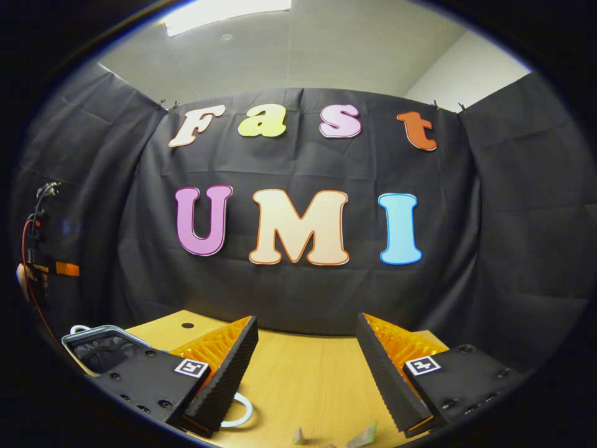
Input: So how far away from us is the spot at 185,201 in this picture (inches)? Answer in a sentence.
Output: In this image, the depth of the spot at 185,201 is roughly 29.8 in.
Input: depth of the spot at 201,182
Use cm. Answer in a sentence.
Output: Looking through the camera, the spot at 201,182 is about 77.5 cm away.
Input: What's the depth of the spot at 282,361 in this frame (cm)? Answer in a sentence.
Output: The spot at 282,361 has a depth from the camera of 49.3 cm.
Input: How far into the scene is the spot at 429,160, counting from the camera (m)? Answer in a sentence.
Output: The estimated depth of the spot at 429,160 from the camera is 0.727 m.
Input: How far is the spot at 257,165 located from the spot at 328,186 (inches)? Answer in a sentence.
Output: The distance from the spot at 257,165 to the spot at 328,186 is 12.2 in.
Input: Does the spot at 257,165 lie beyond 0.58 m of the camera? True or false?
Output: True
